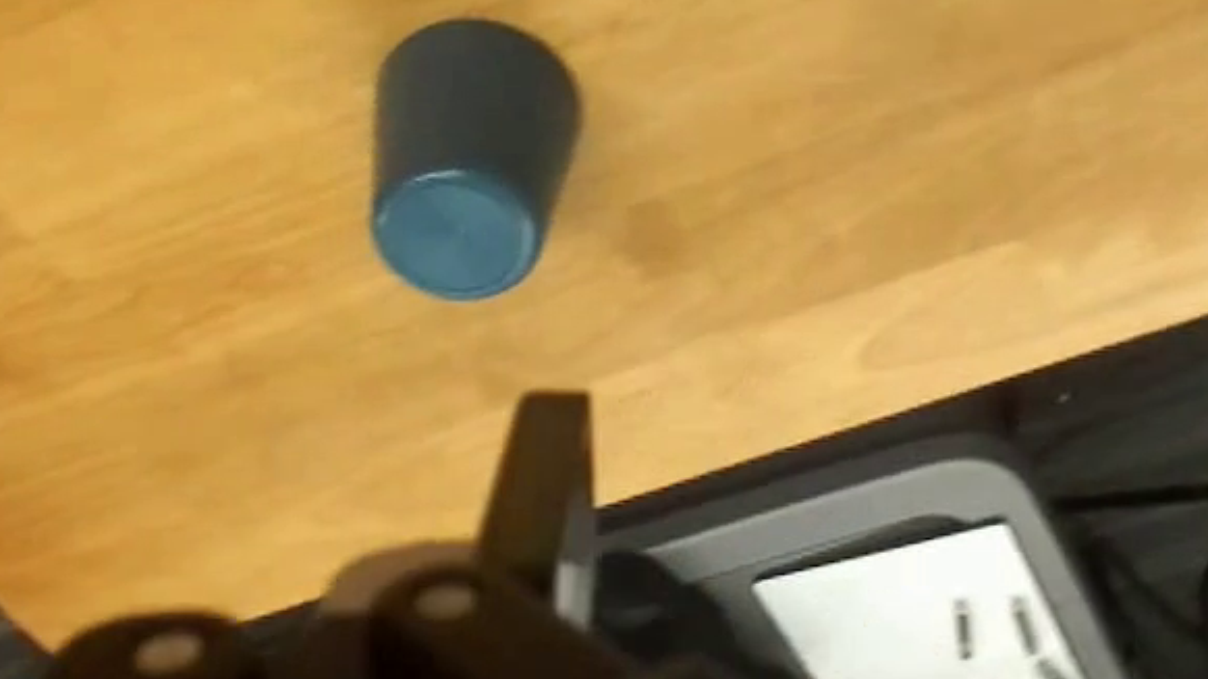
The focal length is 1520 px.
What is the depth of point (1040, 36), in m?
0.557
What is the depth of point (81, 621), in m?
0.743
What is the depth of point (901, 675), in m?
1.290
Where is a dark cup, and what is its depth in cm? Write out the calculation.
Location: (472, 86)
Edges: (376, 156), (569, 163)
Span in pixels = √((569 − 376)² + (163 − 156)²) = 193 px
Actual span ≈ 6.5 cm
Distance from the camera = focal length × actual span / span in pixels = 1520 × 6.5 / 193 = 51.2 cm
